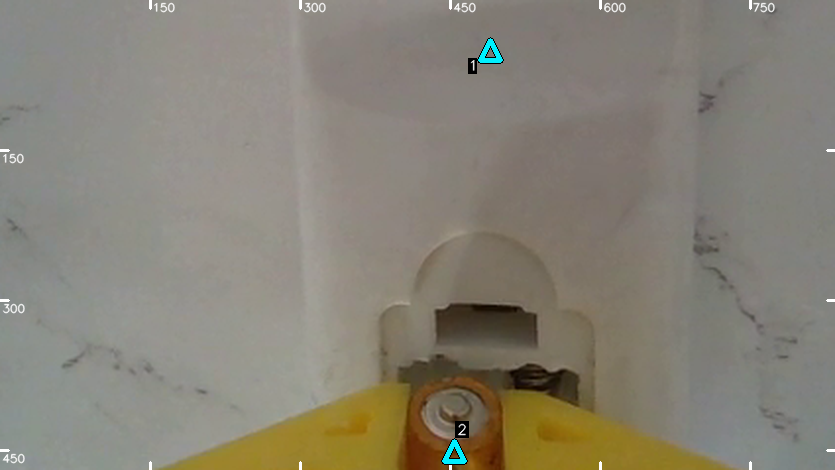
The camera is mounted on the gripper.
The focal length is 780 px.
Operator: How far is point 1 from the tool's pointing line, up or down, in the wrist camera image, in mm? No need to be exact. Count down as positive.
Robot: -44
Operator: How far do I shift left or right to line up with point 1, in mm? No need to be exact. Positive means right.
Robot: 4
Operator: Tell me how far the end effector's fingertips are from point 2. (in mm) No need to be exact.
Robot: 13
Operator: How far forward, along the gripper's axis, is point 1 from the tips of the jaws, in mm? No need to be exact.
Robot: 13
